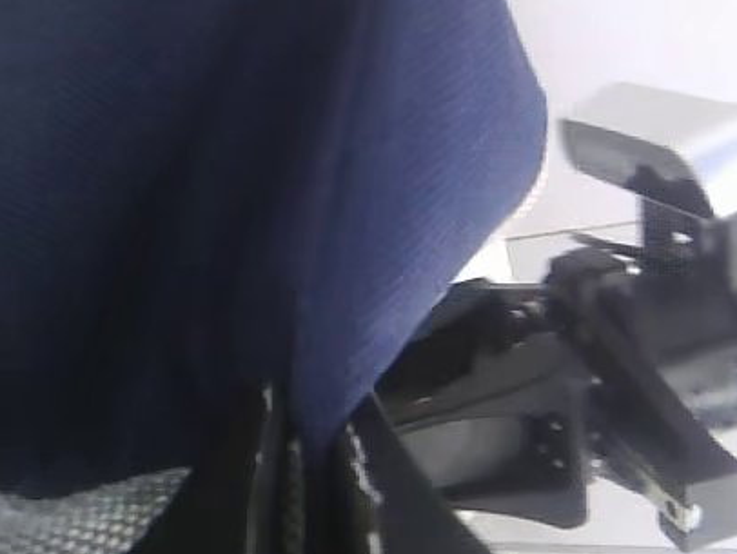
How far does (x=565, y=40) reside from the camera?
37.52 inches

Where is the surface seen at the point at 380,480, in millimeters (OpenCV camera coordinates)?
(1, 20, 93)

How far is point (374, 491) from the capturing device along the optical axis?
0.297ft

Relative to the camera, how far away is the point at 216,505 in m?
0.086

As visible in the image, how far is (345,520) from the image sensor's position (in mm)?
89

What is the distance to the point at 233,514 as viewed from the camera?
85 millimetres

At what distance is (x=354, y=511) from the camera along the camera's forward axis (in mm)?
88

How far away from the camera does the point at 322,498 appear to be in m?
0.099

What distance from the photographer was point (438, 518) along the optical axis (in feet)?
0.285

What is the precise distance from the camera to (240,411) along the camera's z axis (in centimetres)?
10.7
